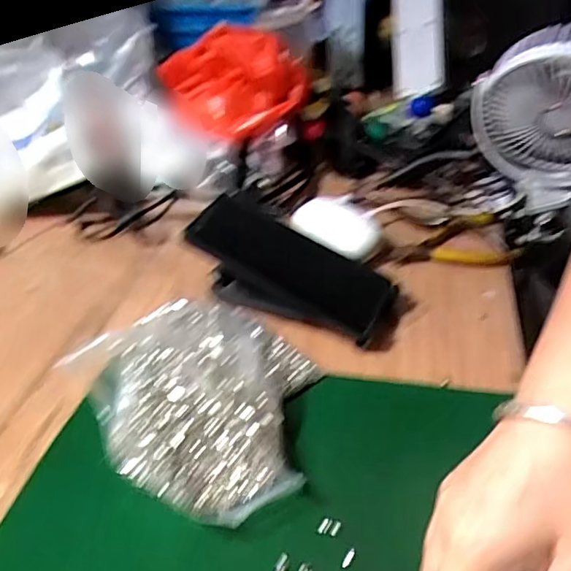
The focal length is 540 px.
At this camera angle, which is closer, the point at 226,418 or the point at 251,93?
the point at 226,418

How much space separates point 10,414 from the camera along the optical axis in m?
0.388

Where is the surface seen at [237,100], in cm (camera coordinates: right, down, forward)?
(-6.0, -23.3, 68.2)

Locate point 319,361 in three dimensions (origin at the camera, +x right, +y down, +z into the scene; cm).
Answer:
(2.6, 5.7, 41.3)

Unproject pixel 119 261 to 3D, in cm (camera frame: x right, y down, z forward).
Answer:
(-16.6, -2.4, 54.2)

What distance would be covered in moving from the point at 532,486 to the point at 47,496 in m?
0.261

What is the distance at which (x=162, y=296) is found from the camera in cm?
48.8

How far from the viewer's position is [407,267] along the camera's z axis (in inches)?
19.34

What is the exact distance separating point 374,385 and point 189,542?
161 mm

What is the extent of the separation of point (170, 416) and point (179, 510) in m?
0.059

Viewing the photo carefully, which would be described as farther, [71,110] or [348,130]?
[348,130]

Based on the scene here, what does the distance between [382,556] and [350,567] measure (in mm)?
18

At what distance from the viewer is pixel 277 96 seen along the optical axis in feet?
2.147

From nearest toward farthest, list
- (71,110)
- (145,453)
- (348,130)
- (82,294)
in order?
(145,453)
(82,294)
(71,110)
(348,130)

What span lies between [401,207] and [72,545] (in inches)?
16.28

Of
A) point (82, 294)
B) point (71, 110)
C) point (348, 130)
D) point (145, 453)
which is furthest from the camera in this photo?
point (348, 130)

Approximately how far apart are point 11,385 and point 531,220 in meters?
0.508

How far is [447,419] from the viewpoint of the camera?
353mm

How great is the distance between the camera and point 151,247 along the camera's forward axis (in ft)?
1.823

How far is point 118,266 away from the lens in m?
0.537

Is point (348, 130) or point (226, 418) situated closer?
point (226, 418)

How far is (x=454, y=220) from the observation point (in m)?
0.538

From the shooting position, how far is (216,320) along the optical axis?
0.398 m
